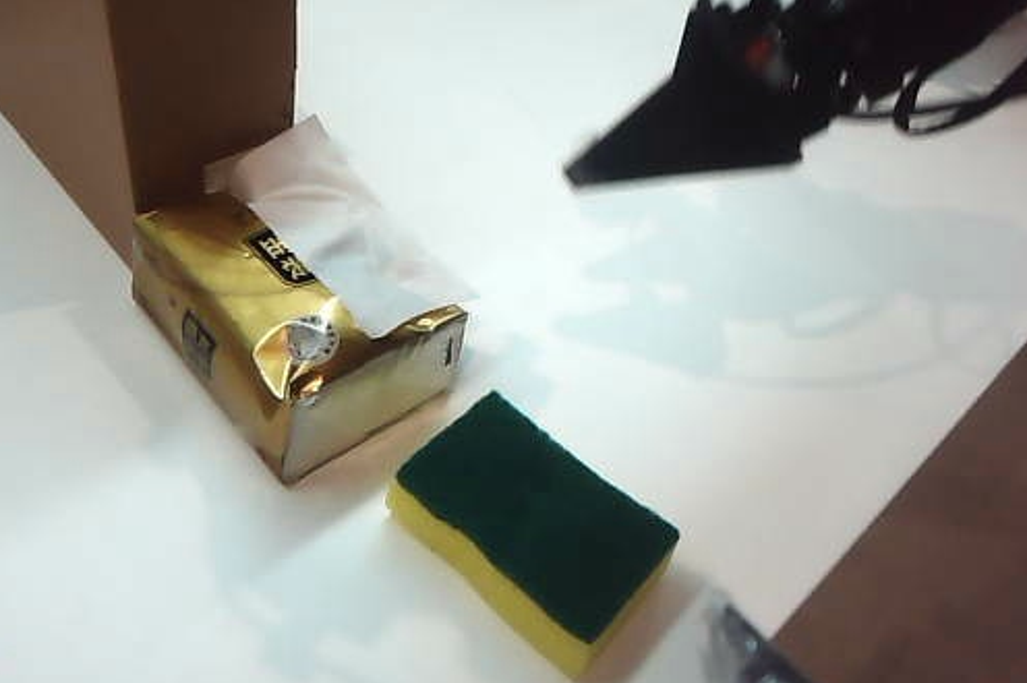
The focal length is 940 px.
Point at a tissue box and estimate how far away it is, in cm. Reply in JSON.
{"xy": [274, 344], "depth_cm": 39.3}
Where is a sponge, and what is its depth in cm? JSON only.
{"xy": [553, 545], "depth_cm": 37.6}
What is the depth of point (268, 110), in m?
0.463
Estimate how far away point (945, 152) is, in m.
0.707
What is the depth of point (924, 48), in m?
0.311
